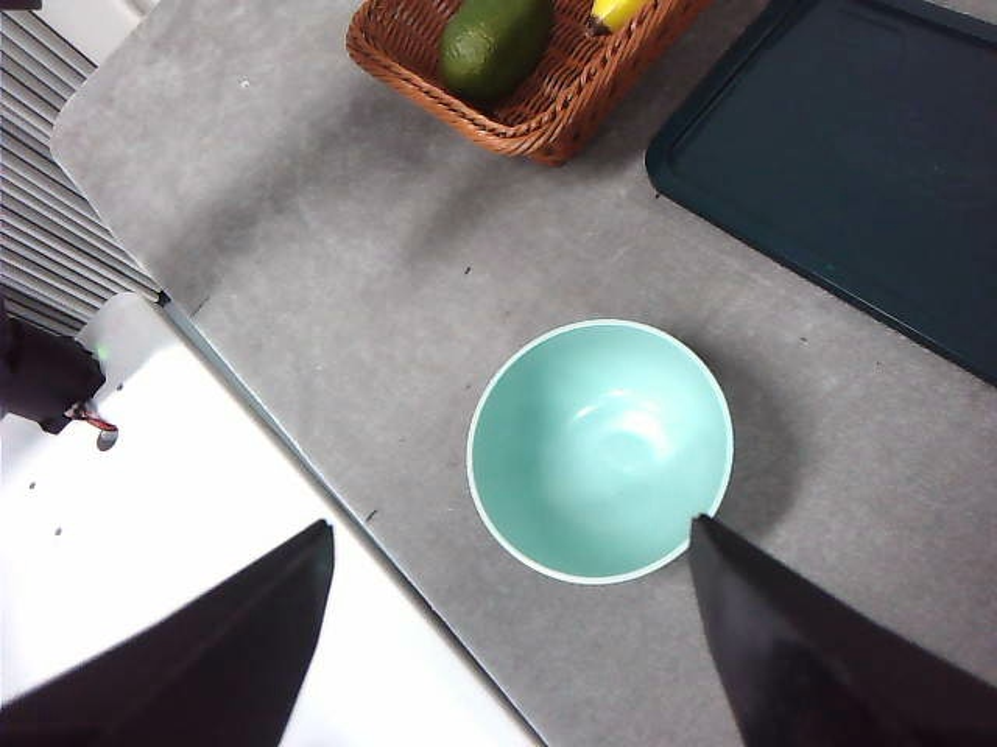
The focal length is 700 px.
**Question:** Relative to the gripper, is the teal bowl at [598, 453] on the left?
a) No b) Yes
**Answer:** a)

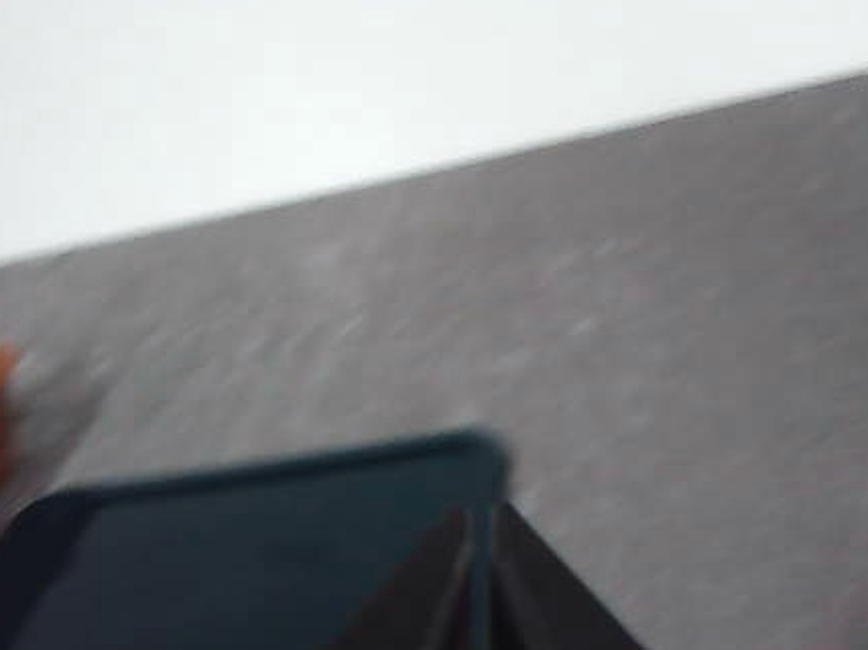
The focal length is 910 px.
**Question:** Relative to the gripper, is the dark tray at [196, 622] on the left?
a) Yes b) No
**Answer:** a)

